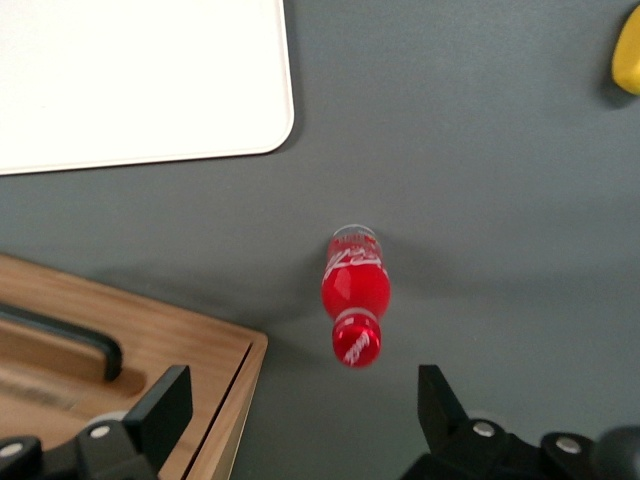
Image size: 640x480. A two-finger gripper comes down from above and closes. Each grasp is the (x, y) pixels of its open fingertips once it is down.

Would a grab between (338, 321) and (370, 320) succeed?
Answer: No

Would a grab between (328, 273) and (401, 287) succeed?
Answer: No

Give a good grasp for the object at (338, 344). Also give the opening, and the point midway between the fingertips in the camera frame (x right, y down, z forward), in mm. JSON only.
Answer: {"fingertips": [[315, 322], [394, 318]], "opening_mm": 50, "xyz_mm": [19, 51, 243]}

